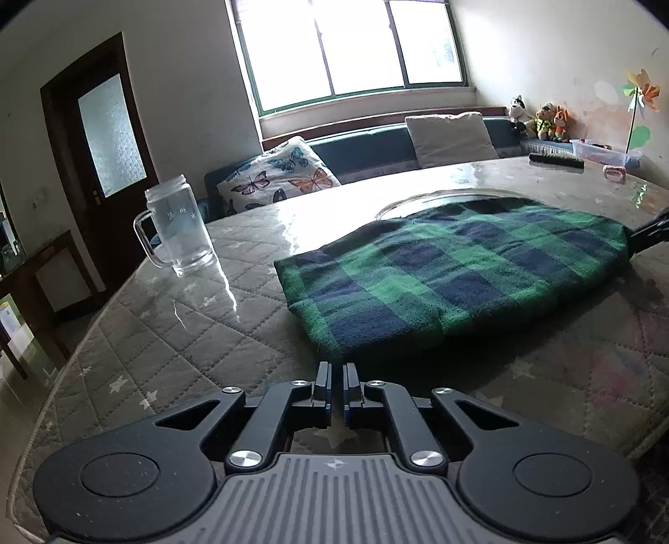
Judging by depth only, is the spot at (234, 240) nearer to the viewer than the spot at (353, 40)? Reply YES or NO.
YES

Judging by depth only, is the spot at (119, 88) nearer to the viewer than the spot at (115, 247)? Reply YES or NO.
YES

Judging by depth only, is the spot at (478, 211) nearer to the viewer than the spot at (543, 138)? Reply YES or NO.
YES

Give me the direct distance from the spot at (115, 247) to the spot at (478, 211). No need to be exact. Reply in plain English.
Straight-line distance, the spot at (115, 247) to the spot at (478, 211): 9 feet.

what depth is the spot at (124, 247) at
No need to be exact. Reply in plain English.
From where the picture was taken, the spot at (124, 247) is about 7 feet away.

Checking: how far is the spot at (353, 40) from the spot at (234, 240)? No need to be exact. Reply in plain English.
The vector from the spot at (353, 40) to the spot at (234, 240) has a length of 9 feet.

